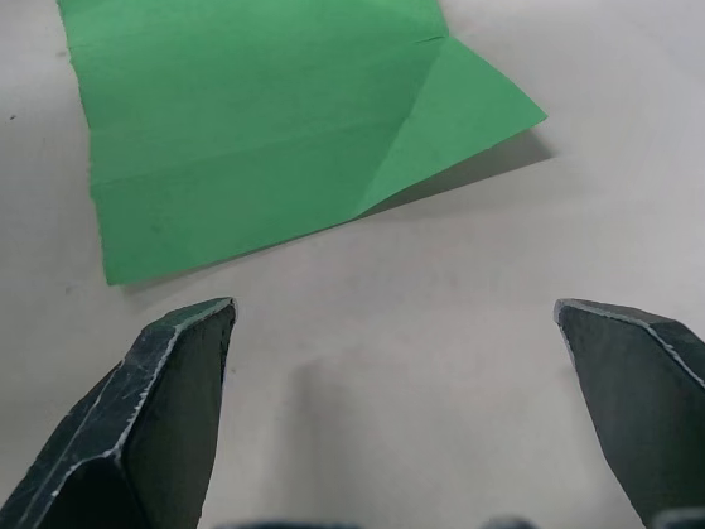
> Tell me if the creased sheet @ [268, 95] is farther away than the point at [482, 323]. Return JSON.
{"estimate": true}
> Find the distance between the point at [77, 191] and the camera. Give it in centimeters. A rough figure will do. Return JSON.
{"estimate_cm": 17}
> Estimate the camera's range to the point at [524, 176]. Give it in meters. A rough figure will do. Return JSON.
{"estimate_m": 0.16}
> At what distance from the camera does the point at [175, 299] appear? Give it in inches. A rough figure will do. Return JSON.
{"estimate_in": 6}
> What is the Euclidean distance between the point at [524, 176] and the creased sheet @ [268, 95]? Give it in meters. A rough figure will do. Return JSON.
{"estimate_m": 0.10}
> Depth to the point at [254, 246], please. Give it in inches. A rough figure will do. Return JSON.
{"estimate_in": 6}
